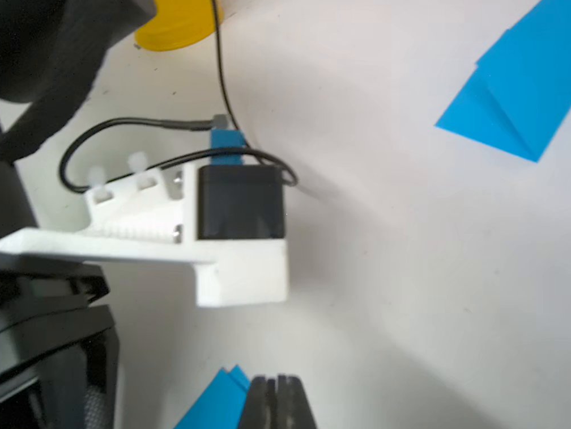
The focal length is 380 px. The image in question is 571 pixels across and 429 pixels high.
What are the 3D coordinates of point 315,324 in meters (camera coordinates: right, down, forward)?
(0.013, 0.045, 0.175)

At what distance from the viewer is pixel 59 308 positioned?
0.12 metres

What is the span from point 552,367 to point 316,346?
8.9cm

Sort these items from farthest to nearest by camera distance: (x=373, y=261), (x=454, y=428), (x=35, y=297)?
(x=373, y=261)
(x=454, y=428)
(x=35, y=297)

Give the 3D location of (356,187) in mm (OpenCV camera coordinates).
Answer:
(40, -15, 217)

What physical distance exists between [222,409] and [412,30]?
0.28m

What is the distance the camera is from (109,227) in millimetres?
131

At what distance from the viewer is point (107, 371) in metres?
0.14

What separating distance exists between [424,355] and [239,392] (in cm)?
7.6

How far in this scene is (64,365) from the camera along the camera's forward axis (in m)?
0.11

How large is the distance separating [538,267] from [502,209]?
0.102 ft

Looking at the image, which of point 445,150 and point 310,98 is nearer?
point 445,150

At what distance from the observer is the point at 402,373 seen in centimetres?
16.0

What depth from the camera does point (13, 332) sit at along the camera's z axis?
0.10 meters

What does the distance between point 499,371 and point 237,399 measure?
0.10 metres

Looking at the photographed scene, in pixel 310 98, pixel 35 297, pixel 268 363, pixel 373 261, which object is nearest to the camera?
pixel 35 297

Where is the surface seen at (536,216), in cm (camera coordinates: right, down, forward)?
(12.1, 0.0, 19.2)

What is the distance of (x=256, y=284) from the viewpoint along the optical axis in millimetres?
128

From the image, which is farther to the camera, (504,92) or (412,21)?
(412,21)

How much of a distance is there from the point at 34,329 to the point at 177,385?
80 millimetres

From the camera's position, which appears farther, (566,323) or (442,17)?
(442,17)

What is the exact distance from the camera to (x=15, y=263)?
103 mm

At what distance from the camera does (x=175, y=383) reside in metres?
0.17
